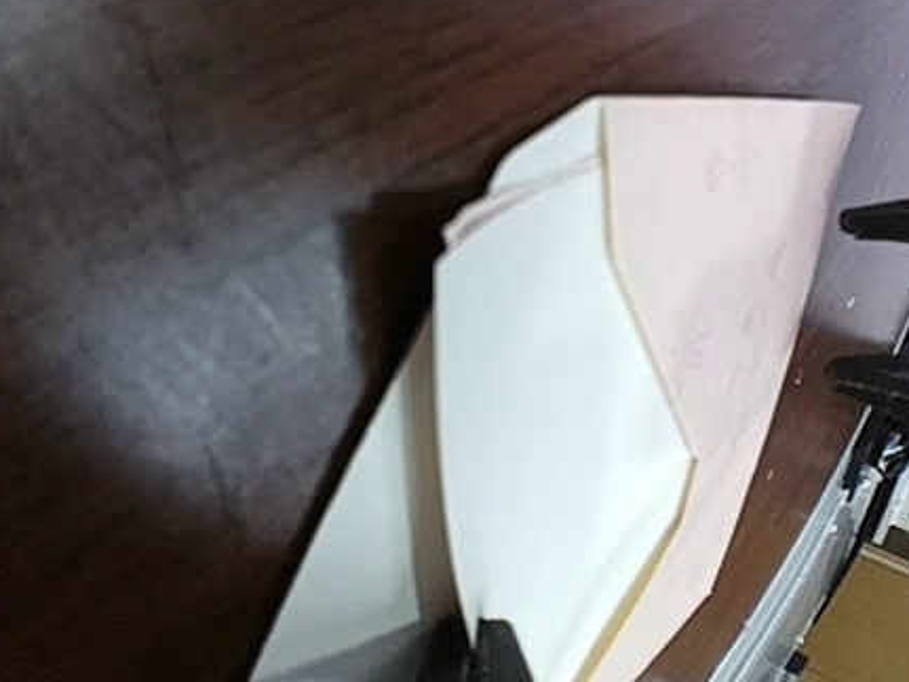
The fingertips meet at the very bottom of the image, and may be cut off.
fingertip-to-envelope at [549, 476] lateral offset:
right 1.0 centimeters
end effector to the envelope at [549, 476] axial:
1.5 centimeters
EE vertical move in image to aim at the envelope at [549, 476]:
up
